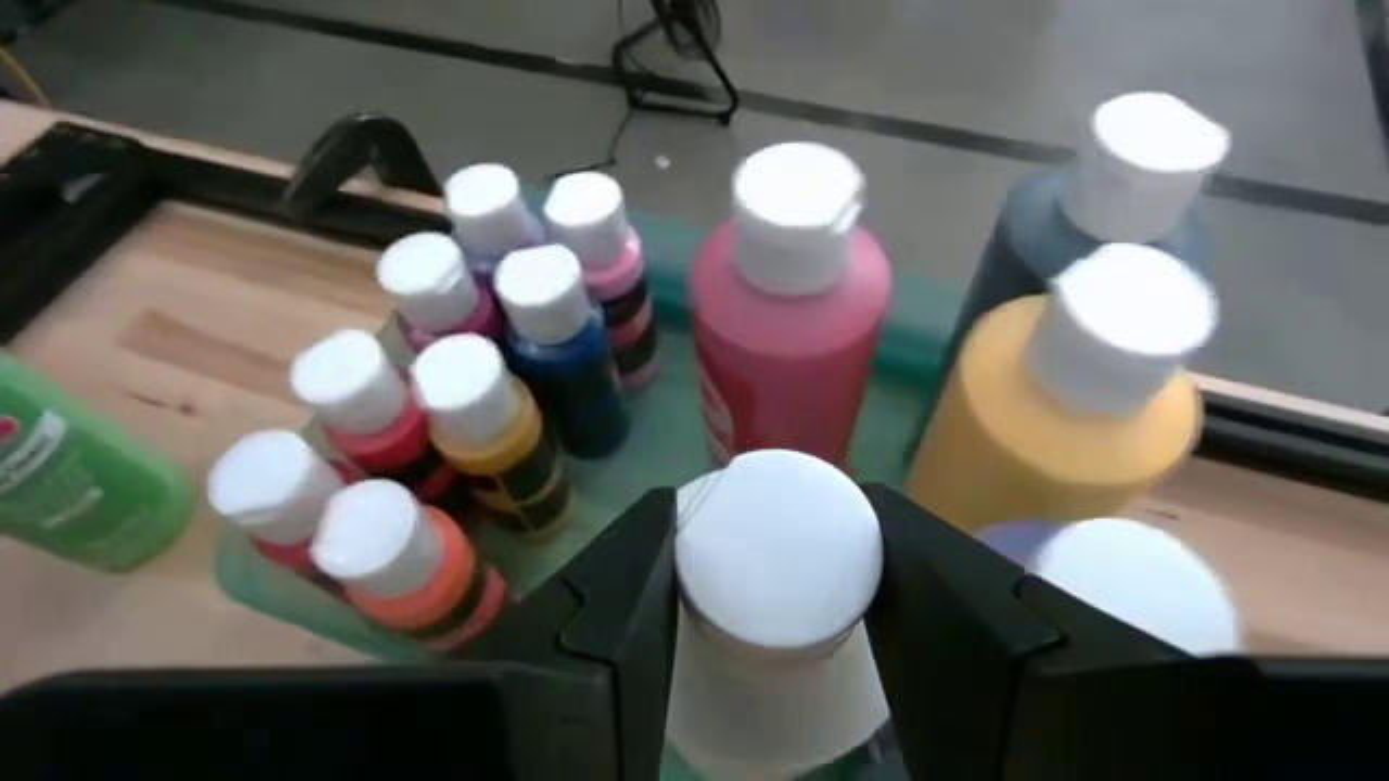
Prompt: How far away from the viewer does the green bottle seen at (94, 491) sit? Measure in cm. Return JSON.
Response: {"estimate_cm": 25}

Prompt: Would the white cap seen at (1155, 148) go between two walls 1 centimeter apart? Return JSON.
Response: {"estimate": false}

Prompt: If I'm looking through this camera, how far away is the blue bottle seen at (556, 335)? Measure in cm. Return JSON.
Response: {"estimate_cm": 23}

